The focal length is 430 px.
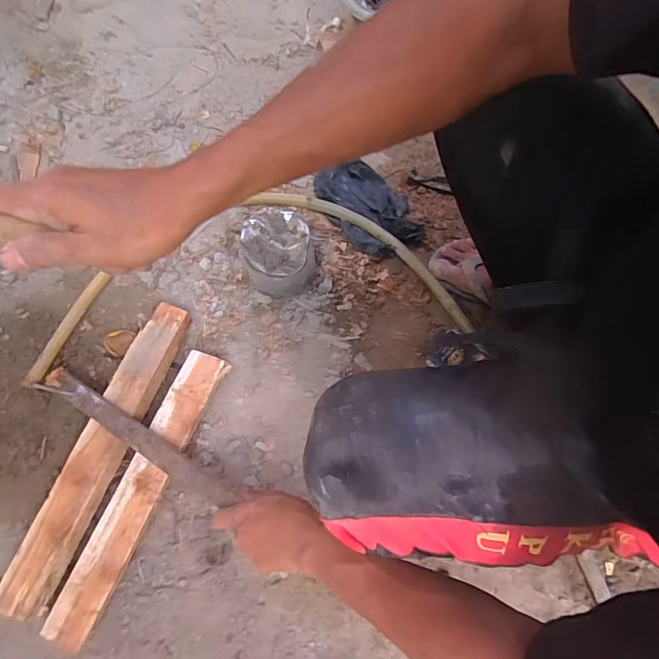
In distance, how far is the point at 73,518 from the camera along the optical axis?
57.8 centimetres

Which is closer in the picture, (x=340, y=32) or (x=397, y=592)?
(x=397, y=592)

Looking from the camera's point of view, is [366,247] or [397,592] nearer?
[397,592]

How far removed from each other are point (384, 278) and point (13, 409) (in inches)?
24.37

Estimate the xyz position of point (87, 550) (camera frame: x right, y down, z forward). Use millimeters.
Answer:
(-322, 294, 571)

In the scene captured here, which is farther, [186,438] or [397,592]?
[186,438]

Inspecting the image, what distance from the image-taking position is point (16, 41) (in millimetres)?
892

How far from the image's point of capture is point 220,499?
0.55 metres

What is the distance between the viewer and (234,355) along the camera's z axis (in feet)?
2.30

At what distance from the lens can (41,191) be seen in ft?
0.86

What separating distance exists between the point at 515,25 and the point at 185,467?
0.57 metres

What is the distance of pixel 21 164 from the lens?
2.633 ft

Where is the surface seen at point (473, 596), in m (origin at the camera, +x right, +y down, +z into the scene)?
(0.128, 0.238, 0.382)

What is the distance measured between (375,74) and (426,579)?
1.380 ft

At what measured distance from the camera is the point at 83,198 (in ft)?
0.87

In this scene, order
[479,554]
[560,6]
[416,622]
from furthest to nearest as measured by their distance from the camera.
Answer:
[416,622]
[479,554]
[560,6]

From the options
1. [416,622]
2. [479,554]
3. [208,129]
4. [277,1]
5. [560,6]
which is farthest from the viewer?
[277,1]

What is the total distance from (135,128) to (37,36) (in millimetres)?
330

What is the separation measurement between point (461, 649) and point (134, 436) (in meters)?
0.46

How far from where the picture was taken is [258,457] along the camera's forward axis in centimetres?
64.3

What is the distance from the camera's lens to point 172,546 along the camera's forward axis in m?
0.61

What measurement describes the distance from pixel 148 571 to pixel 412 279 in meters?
0.59

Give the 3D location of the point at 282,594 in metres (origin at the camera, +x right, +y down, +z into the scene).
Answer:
(-0.065, 0.364, 0.590)
